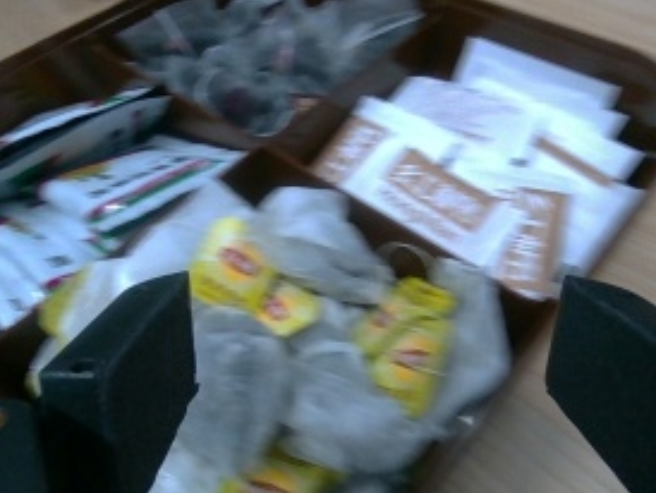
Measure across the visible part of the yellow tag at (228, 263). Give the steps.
Real size ≈ 2.6 cm
Edges: (200, 249), (268, 283)
Size in pixels = √((268 - 200)² + (283 - 249)²) = 76 px
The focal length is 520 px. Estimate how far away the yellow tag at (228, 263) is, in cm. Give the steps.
Depth = focal length · real size / size in pixels = 520 · 2.6 / 76 = 17.8 cm
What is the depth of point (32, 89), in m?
0.25
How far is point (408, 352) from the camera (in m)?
0.16
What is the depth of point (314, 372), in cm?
14.4
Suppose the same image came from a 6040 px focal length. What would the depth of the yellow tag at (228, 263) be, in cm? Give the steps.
Depth = focal length · real size / size in pixels = 6040 · 2.6 / 76 = 206.6 cm
